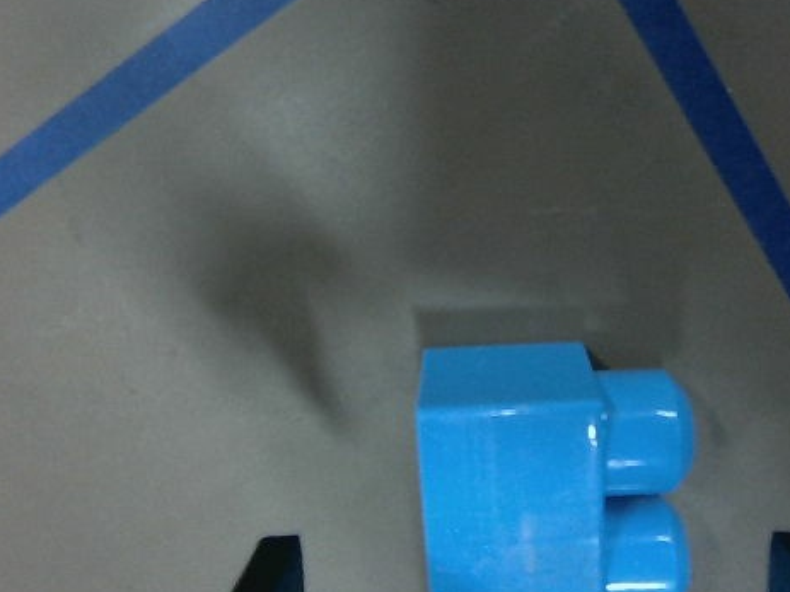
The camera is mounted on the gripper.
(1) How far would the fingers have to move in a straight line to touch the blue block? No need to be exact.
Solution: 16 millimetres
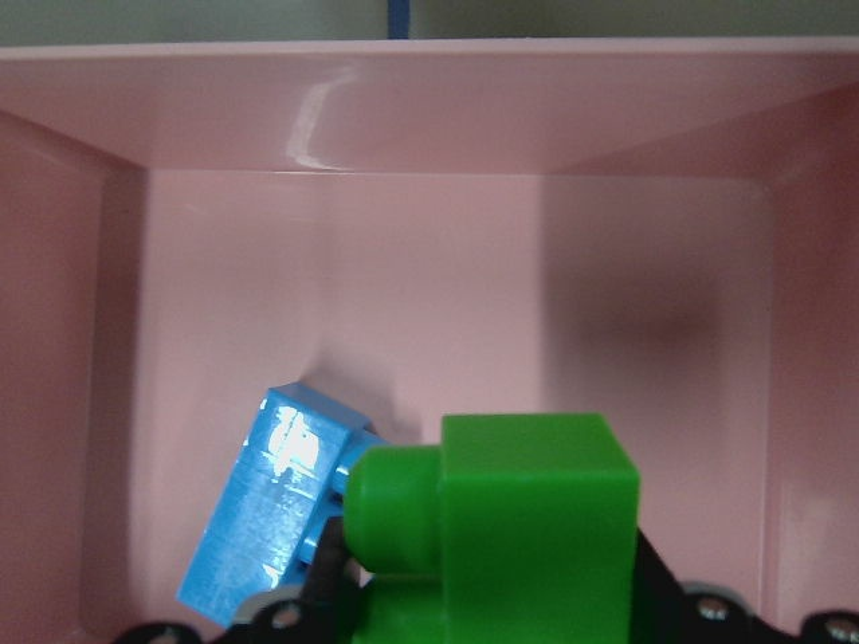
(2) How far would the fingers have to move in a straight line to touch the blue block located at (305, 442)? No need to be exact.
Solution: 104 millimetres
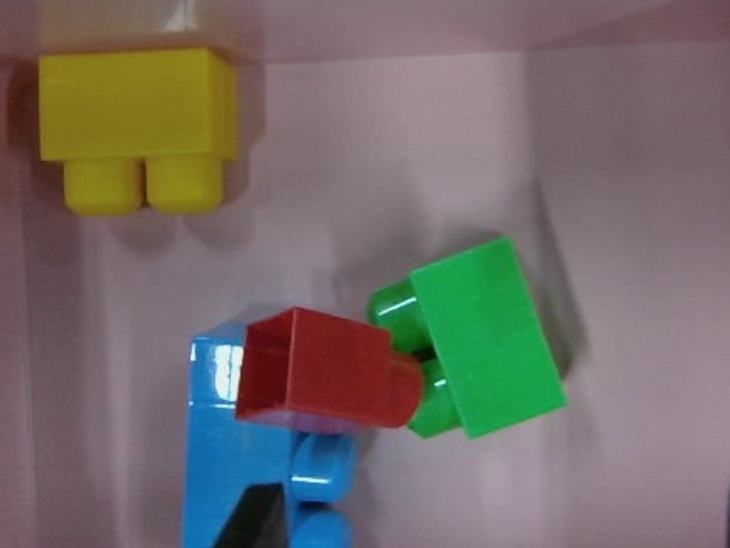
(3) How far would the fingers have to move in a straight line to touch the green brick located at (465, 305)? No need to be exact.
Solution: 99 millimetres
